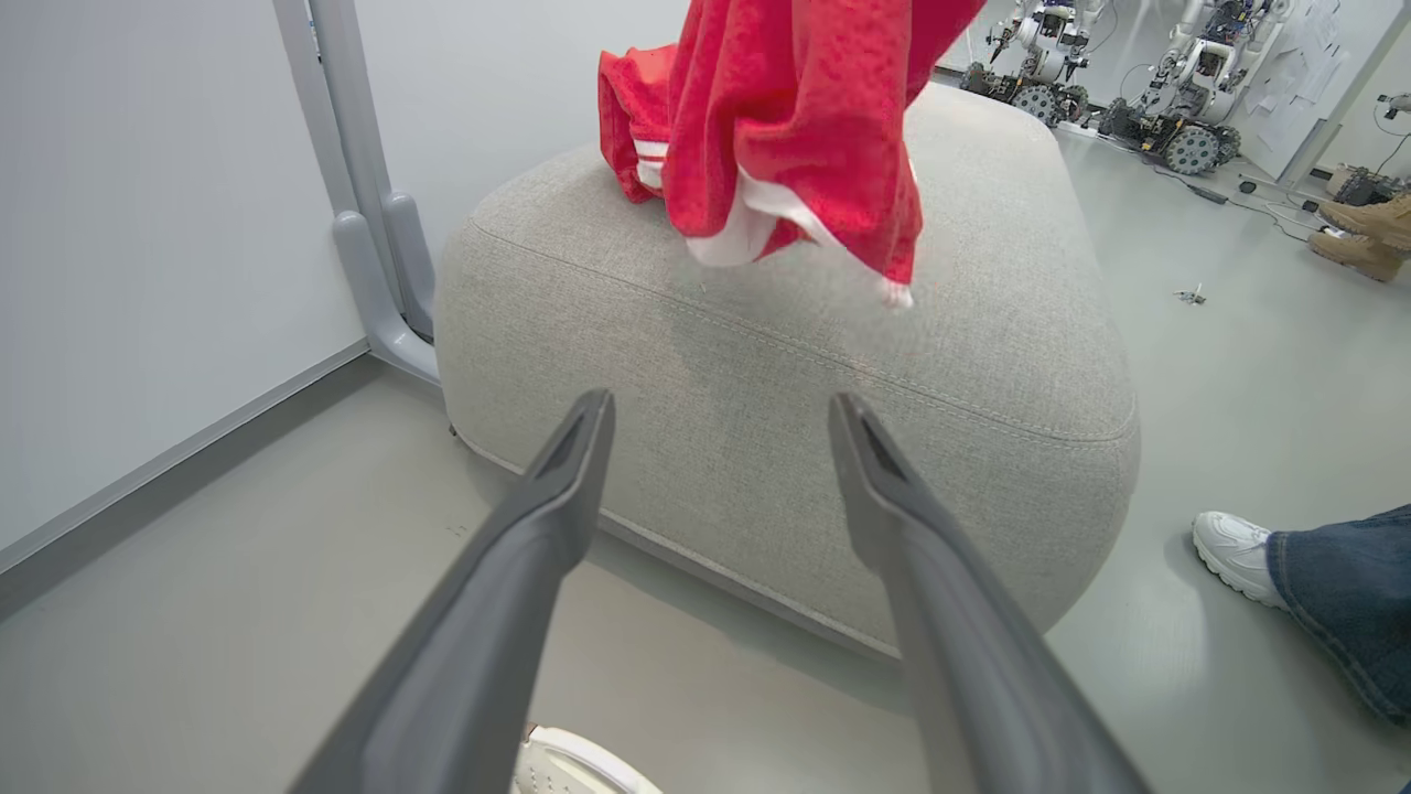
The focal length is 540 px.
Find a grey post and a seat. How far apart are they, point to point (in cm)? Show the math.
Grey post: pixel (365, 222), depth ~ 59.3 cm
Seat: pixel (773, 365), depth ~ 34.4 cm
Gap across the image ~ 45.6 cm
Depth gap = 59.3 - 34.4 = 24.9 cm
Distance = sqrt(gap across the image**2 + depth gap**2) = sqrt(45.6**2 + 24.9**2) = 52.0 cm
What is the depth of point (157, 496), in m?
0.532
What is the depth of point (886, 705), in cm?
49.0
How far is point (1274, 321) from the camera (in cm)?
128.1
